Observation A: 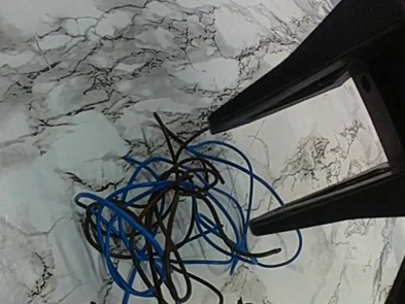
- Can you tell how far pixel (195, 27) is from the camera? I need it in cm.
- The depth is 25.7cm.
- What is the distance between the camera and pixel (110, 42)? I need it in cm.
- Roughly 19.5cm.
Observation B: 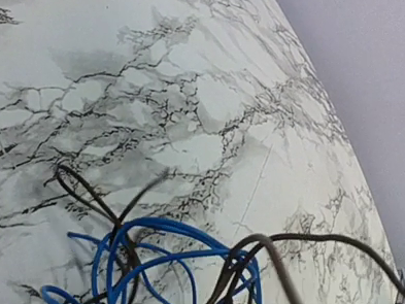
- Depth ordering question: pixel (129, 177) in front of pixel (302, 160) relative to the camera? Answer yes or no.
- yes
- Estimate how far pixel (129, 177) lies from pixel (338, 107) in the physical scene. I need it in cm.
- approx 56.2cm
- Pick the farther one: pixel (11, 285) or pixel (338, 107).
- pixel (338, 107)
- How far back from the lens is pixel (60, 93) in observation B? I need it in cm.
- 16.4cm, roughly.
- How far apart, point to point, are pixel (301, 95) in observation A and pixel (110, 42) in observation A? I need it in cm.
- I get 11.8cm.
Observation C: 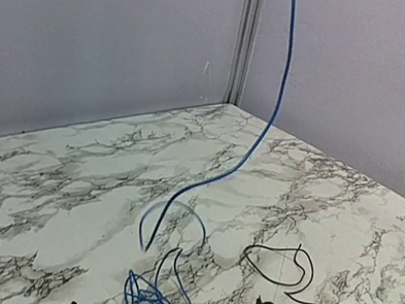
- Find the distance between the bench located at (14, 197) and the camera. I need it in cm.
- It's roughly 38.7cm from the lens.
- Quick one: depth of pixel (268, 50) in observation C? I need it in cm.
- 83.0cm from the camera.
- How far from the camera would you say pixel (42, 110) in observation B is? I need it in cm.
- 15.2cm.
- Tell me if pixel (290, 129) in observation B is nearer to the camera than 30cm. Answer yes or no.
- no
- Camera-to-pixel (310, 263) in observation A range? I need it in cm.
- It's about 26.9cm away.
